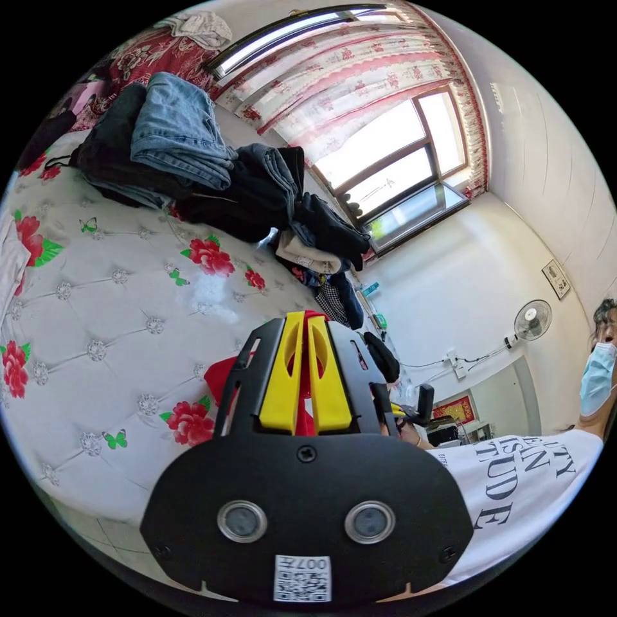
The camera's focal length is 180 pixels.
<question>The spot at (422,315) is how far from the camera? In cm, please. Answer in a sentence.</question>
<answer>The spot at (422,315) lies at roughly 199.5 cm from the camera.</answer>
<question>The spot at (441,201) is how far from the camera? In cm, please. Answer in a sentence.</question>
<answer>The spot at (441,201) lies at roughly 184.1 cm from the camera.</answer>
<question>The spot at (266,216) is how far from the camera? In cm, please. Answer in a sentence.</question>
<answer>The spot at (266,216) lies at roughly 61.3 cm from the camera.</answer>
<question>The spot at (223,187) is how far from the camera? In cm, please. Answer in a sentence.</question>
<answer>The spot at (223,187) lies at roughly 43.4 cm from the camera.</answer>
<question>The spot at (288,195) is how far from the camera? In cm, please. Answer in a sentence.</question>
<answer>The spot at (288,195) lies at roughly 59.1 cm from the camera.</answer>
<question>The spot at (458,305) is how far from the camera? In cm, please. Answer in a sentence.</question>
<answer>The spot at (458,305) lies at roughly 171.7 cm from the camera.</answer>
